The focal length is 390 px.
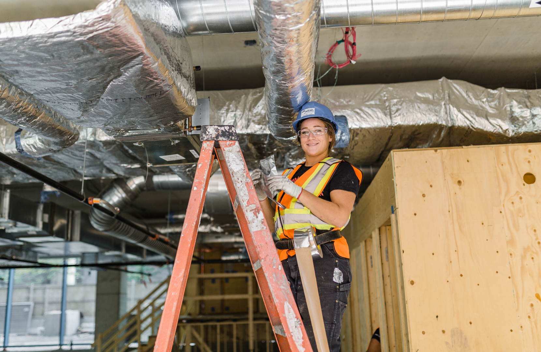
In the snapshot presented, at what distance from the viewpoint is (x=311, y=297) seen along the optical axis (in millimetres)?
1557

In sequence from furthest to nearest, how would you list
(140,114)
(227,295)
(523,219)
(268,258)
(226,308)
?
(226,308)
(227,295)
(523,219)
(140,114)
(268,258)

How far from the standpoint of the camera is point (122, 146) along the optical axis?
11.3 feet

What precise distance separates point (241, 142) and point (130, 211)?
18.5ft

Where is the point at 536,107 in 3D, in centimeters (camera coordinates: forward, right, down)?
(328, 221, -57)

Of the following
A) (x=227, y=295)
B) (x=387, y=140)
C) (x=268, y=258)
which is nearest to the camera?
(x=268, y=258)

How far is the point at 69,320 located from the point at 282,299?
1291cm

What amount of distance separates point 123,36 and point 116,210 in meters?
3.08

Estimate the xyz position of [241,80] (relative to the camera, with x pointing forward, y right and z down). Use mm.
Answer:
(4039, -299, -979)

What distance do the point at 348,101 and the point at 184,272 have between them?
241 centimetres

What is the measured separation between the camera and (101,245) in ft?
23.2

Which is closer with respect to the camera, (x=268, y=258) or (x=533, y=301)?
(x=268, y=258)

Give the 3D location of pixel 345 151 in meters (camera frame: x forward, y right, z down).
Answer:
(3.76, 0.71, -0.23)

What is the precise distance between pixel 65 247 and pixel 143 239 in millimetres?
1978

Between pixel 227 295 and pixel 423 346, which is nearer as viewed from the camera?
pixel 423 346

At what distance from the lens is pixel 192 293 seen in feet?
33.0

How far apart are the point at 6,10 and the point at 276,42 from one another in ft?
3.74

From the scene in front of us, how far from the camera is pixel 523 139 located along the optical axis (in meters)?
3.47

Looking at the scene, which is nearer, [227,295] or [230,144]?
[230,144]

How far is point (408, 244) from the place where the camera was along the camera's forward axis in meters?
2.56

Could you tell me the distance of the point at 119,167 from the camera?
3879 millimetres

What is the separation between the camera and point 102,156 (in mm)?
3639

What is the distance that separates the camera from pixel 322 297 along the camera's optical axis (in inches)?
64.6
